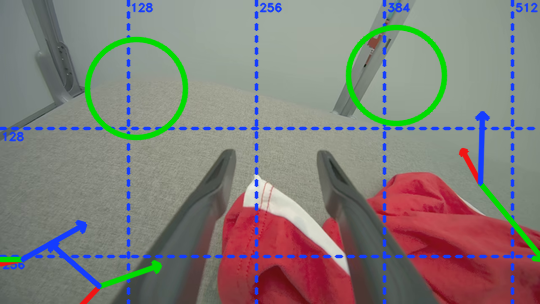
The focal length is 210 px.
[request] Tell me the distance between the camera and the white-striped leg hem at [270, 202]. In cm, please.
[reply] 13.9 cm
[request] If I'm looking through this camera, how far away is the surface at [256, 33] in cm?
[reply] 60.3 cm
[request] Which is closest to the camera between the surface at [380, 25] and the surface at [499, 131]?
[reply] the surface at [380, 25]
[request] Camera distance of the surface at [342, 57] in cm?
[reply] 61.9 cm
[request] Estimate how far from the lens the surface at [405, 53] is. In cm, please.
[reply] 59.6 cm
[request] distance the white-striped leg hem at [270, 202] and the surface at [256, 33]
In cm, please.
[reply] 59.2 cm
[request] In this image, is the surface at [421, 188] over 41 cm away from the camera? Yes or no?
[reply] no
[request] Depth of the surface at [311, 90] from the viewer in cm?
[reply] 69.1 cm
